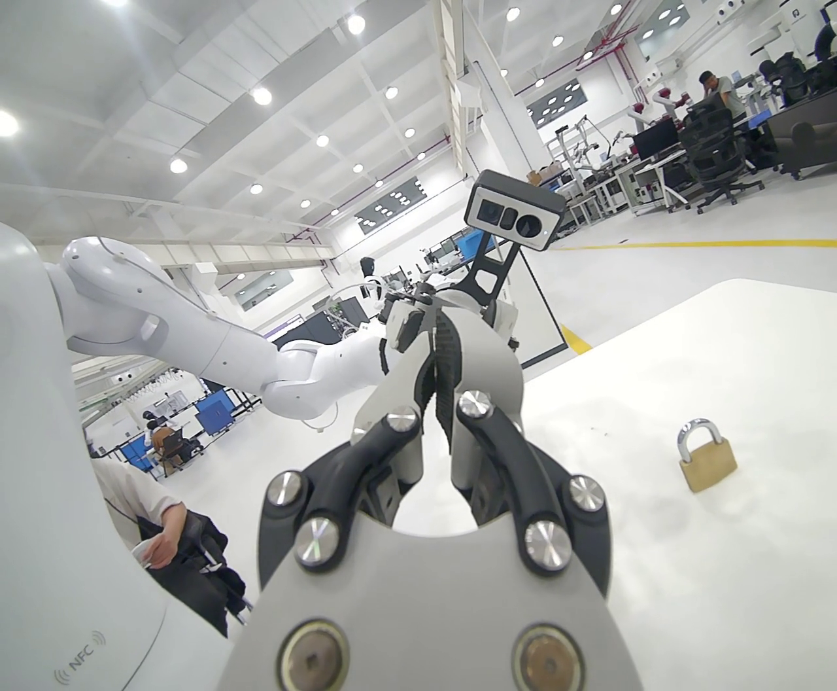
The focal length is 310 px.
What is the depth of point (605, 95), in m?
5.95
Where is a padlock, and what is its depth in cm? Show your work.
Pixel: (707, 457)
Opposite edges: (679, 462), (729, 442)
Span in the image = √((729 − 679)² + (462 − 442)²) = 54 px
Real span ≈ 4.3 cm
Distance = focal length × real span / span in the image = 310 × 4.3 / 54 = 24.7 cm
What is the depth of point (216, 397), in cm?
528.6
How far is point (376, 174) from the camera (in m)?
6.38
